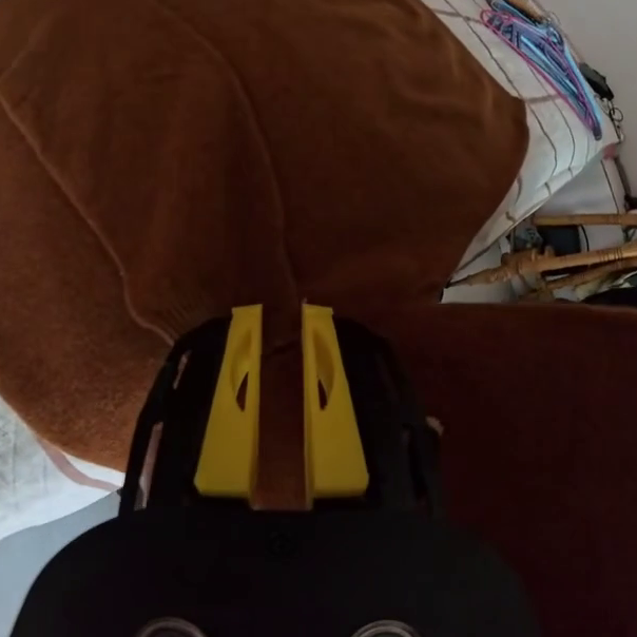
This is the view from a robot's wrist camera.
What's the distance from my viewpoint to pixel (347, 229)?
Approximately 254 mm.
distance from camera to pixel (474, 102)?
Approximately 347 mm.
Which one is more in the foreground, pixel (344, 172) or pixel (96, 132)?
Pixel (96, 132).
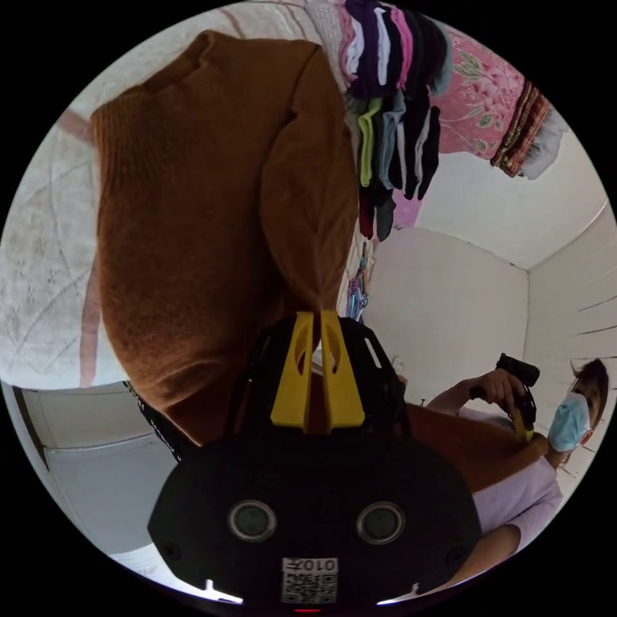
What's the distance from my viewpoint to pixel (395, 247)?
Approximately 2296 mm.
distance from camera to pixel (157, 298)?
Approximately 114 mm.
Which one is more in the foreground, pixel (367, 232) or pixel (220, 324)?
Pixel (220, 324).
